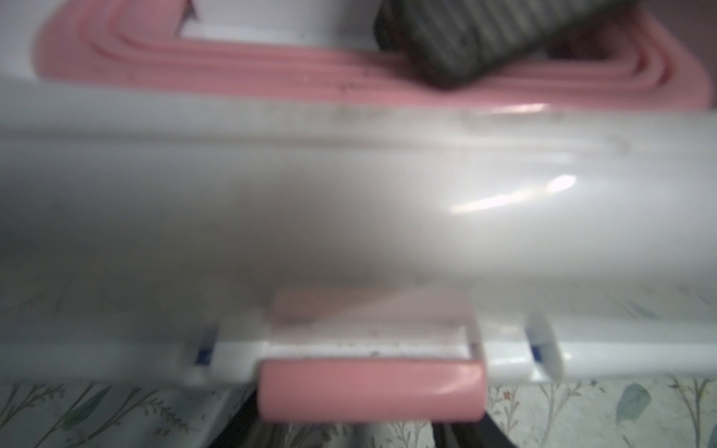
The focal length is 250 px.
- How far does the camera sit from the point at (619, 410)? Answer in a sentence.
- I'd say 4.9 in.
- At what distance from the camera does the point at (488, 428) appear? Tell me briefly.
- 2.4 in, roughly.
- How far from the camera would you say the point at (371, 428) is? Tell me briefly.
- Roughly 4.6 in.
